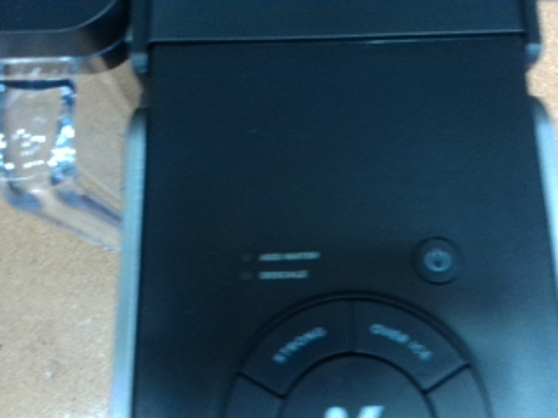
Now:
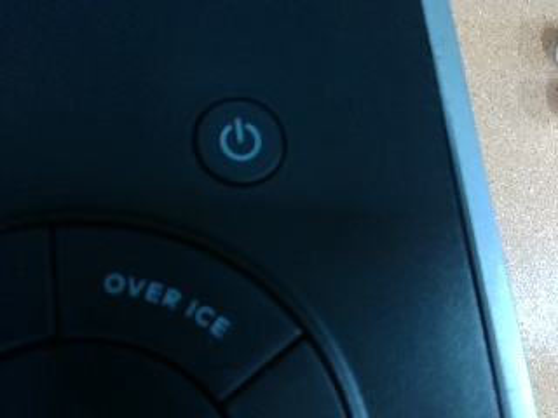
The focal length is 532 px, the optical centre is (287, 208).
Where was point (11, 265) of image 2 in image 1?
[331, 315]
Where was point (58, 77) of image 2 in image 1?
[349, 225]
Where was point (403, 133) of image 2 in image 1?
[526, 259]
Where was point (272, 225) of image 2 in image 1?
[451, 306]
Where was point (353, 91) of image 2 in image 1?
[498, 235]
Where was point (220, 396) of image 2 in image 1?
[423, 388]
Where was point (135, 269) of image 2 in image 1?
[385, 322]
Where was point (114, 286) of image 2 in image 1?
[374, 330]
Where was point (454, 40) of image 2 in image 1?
out of view
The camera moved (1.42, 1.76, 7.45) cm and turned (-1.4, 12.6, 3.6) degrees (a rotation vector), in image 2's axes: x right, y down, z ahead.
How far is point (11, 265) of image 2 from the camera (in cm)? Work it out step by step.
Same point in image 1: (331, 315)
Lens distortion: small
Corrected for the turn = (331, 315) rotated by (1.4, -12.6, -3.6) degrees = (220, 303)
Parallax in x = 220 - 11 = 209 px
Pixels from centre = 220 - 287 = -67 px
Depth = (focal length * move right - pixels from centre * move ahead) / parallax = (532 * 1.42 - (-67) * 7.45) / 209 = (755.44 - (-499.15)) / 209 = 1254.59 / 209 = 6.0 cm
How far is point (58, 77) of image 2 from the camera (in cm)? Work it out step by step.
Same point in image 1: (349, 225)
Lens distortion: small
Corrected for the turn = (349, 225) rotated by (1.4, -12.6, -3.6) degrees = (232, 212)
Parallax in x = 232 - 58 = 174 px
Pixels from centre = 232 - 287 = -55 px
Depth = (focal length * move right - pixels from centre * move ahead) / parallax = (532 * 1.42 - (-55) * 7.45) / 174 = (755.44 - (-409.75)) / 174 = 1165.19 / 174 = 6.7 cm
